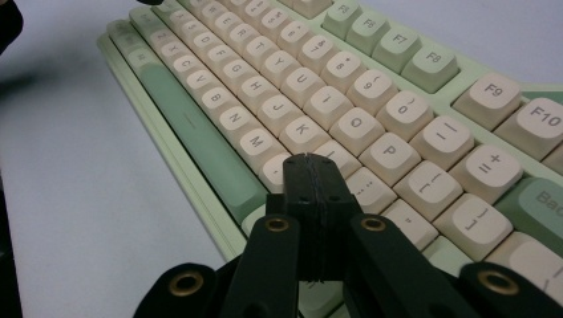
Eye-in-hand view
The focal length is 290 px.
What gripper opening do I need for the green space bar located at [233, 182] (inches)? 0.7 in.
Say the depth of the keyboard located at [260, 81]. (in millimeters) 149 mm.
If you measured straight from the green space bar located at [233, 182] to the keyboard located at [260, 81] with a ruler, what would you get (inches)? 2.3 in.
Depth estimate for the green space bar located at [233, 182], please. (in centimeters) 12.4 cm.
